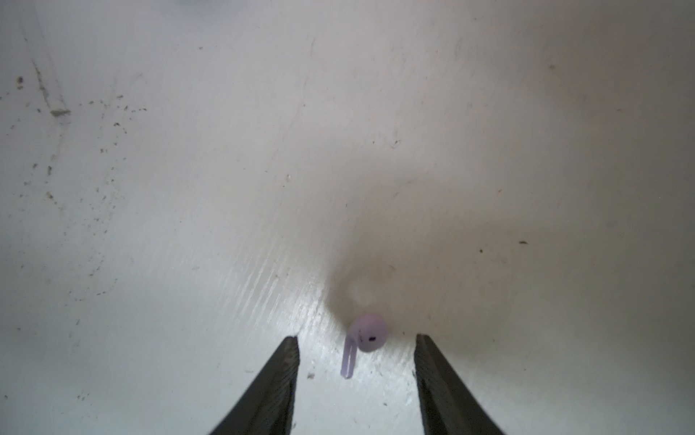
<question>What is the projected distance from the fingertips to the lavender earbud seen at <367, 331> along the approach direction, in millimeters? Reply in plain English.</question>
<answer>The approach depth from the fingertips to the lavender earbud seen at <367, 331> is about 17 millimeters.</answer>
